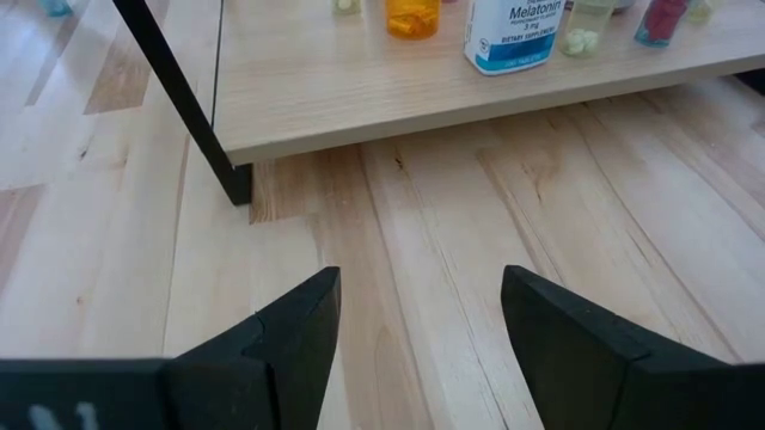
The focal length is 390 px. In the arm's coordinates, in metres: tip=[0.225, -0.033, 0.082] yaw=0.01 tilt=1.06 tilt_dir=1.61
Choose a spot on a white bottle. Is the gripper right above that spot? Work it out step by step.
White bottle: at (510, 30)
Going straight down, the gripper lands at: (426, 387)
Offset right in the image ≈ 0.055 m
Offset up in the image ≈ 0.164 m
Image right, in the arm's axes = (cos(yaw), sin(yaw)) = (cos(0.01), sin(0.01)) = (1.000, 0.010)
Image up, in the arm's axes = (-sin(yaw), cos(yaw)) = (-0.010, 1.000)
Move = offset right × image right + offset up × image up = 0.055 × (1.000, 0.010) + 0.164 × (-0.010, 1.000) = (0.053, 0.165) m
Goal = tip + move = (0.225, -0.033) + (0.053, 0.165) = (0.278, 0.132) m
Distance to move = √(0.053² + 0.165²) = 0.173 m
Lined up (within 0.02 m)? 0.173 ≥ 0.02, so no
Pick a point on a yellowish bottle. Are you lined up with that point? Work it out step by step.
Yellowish bottle: at (410, 22)
Going straight down, the gripper lands at: (426, 387)
Offset right in the image ≈ 0.000 m
Offset up in the image ≈ 0.222 m
Image right, in the arm's axes = (cos(yaw), sin(yaw)) = (cos(0.01), sin(0.01)) = (1.000, 0.010)
Image up, in the arm's axes = (-sin(yaw), cos(yaw)) = (-0.010, 1.000)
Move = offset right × image right + offset up × image up = 0.000 × (1.000, 0.010) + 0.222 × (-0.010, 1.000) = (-0.002, 0.222) m
Goal = tip + move = (0.225, -0.033) + (-0.002, 0.222) = (0.223, 0.189) m
Distance to move = √((-0.002)² + 0.222²) = 0.222 m
Lined up (within 0.02 m)? 0.222 ≥ 0.02, so no
